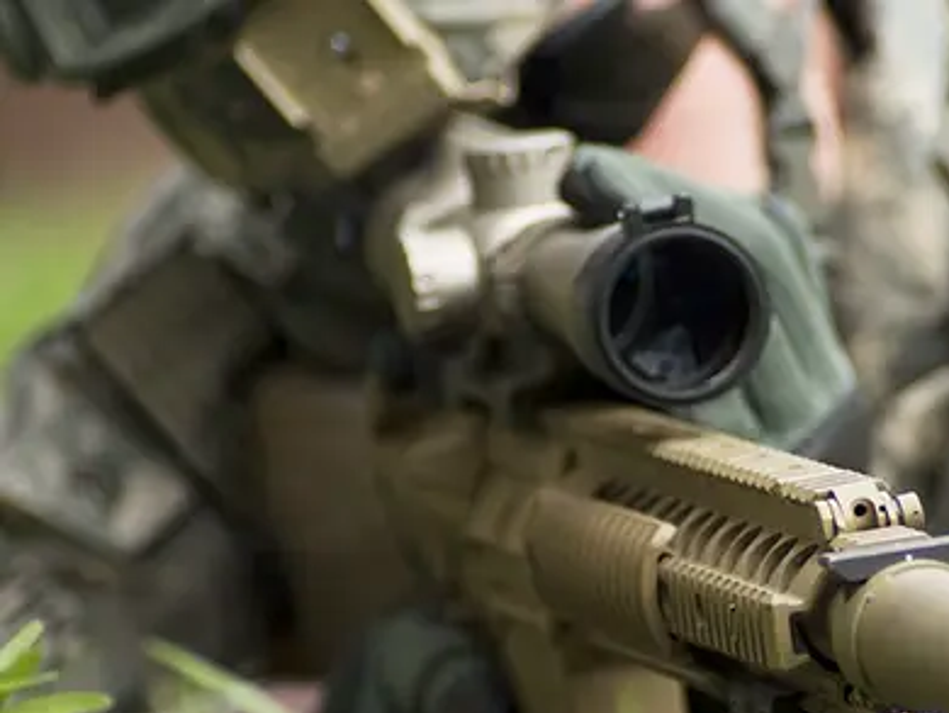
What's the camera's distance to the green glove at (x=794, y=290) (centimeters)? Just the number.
130
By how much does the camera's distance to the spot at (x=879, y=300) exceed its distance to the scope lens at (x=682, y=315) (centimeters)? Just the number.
35
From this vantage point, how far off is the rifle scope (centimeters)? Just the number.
126
